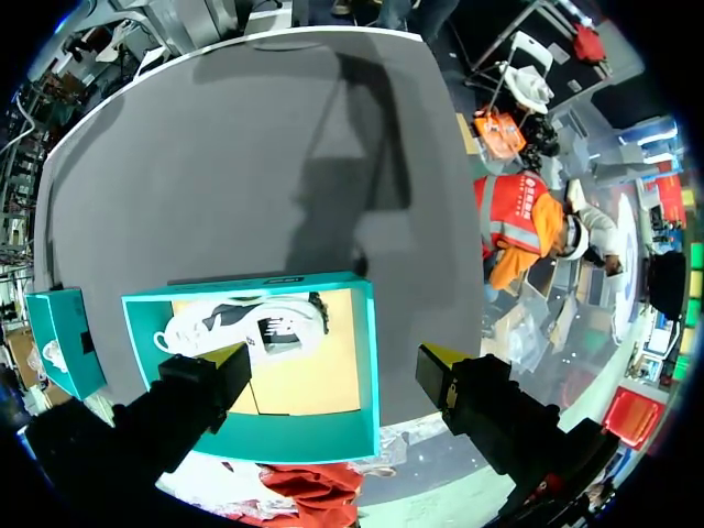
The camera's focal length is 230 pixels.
### Which is the more faraway one, point (312, 440) or point (439, 344)?
Point (439, 344)

### Range to point (242, 221)? A rough figure will do.
0.38 m

### What's the spatial distance between point (184, 337) and point (242, 221)? A rough figure will do.
0.22 m

### I need to know which is nearer the camera, point (184, 337) or point (254, 168).
Point (184, 337)

### Compute the depth of point (147, 194) in camera coordinates. A rough figure will do.
0.36 m

### please estimate depth for point (309, 374)
A rough figure will do.
0.40 m

